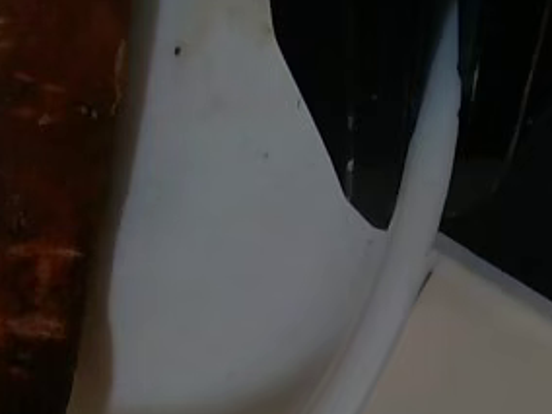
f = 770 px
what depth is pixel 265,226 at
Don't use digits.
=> Thirteen centimetres.
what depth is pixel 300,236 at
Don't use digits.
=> Twelve centimetres.
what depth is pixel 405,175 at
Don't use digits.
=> Eight centimetres.
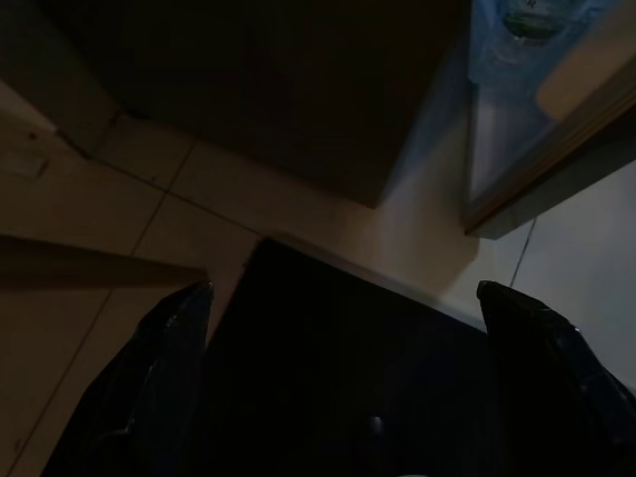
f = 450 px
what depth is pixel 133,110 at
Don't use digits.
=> Seventy-eight centimetres.
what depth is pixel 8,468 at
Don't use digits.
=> Sixty-four centimetres.
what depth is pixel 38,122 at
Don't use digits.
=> Seventy centimetres.
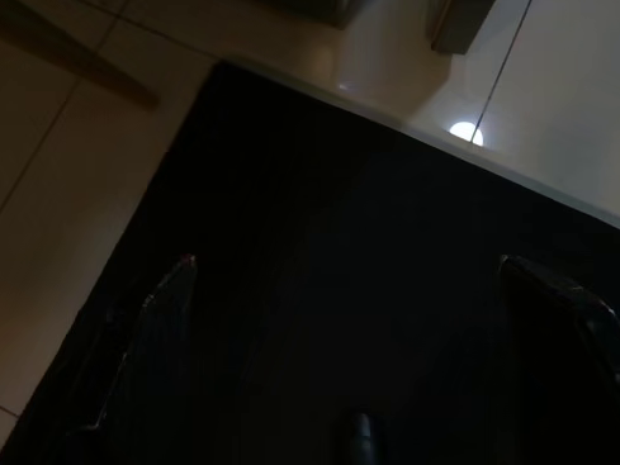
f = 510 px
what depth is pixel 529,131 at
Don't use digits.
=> Seventy-one centimetres.
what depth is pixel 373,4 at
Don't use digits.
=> Seventy-seven centimetres.
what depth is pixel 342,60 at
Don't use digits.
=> Seventy-six centimetres.
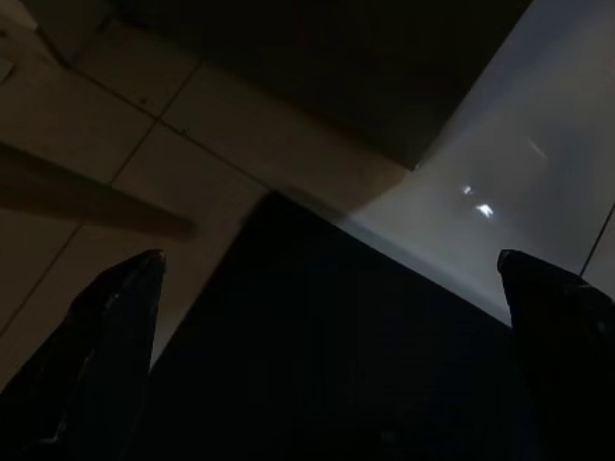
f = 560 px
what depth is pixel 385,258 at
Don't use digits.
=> Seventy centimetres.
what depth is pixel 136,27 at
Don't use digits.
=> Eighty centimetres.
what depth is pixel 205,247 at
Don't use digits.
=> Seventy-one centimetres.
